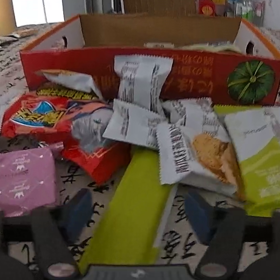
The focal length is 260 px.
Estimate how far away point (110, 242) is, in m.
0.144
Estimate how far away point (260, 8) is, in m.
1.773
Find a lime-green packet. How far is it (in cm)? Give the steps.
Pixel: (135, 216)
Opposite edges: (108, 206), (163, 232)
Apparent size = √((163 - 108)² + (232 - 206)²) = 61 px
Real size ≈ 4.0 cm
Distance from the camera = focal length · real size / apparent size = 260 · 4.0 / 61 = 17.0 cm
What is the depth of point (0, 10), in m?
0.620
